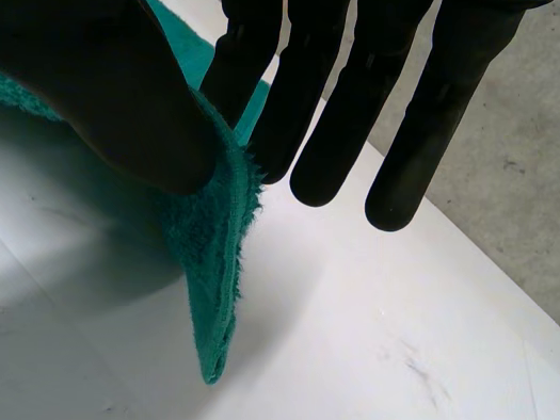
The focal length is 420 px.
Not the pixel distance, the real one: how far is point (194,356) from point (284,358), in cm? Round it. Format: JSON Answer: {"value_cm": 5}
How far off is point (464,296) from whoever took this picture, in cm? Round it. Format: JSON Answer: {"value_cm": 42}
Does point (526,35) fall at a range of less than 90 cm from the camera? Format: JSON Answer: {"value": true}
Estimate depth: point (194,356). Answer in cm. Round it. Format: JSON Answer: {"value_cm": 17}
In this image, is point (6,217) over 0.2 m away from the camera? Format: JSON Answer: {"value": false}
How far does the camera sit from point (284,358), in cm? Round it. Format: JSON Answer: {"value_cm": 20}
